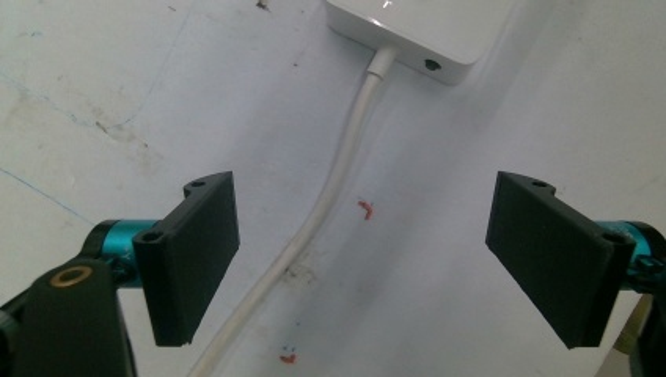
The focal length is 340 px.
Given the point at x=325, y=168 and the point at x=91, y=239, return the one closer to the camera. point at x=91, y=239
Given the point at x=226, y=226 and the point at x=226, y=55, return the one closer to the camera. point at x=226, y=226
Given the point at x=563, y=159 and the point at x=91, y=113, return the one closer to the camera. point at x=563, y=159
